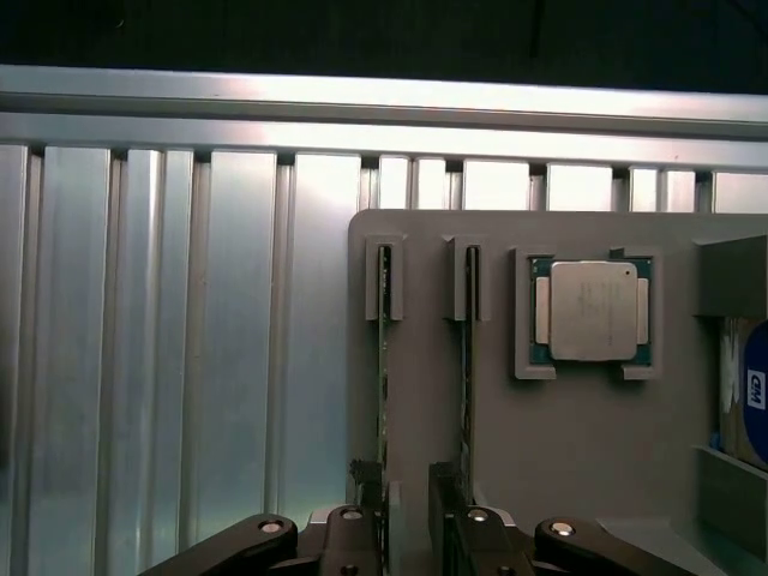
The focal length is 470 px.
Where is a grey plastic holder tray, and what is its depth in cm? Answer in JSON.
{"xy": [591, 443], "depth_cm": 21.4}
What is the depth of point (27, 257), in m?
0.221
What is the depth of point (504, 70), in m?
1.081
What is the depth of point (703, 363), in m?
0.216
